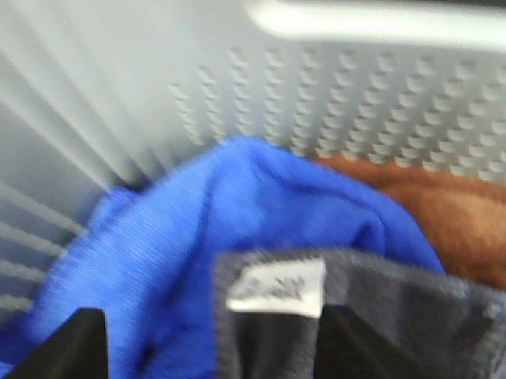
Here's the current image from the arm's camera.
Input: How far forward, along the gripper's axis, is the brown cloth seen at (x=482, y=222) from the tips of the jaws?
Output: 0.074 metres
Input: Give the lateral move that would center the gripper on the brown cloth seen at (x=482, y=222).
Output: right: 0.098 metres
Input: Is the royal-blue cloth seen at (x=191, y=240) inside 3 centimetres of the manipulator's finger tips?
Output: nope
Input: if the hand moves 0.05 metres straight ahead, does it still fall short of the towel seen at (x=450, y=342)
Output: nope
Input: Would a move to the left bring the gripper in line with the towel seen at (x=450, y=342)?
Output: nope
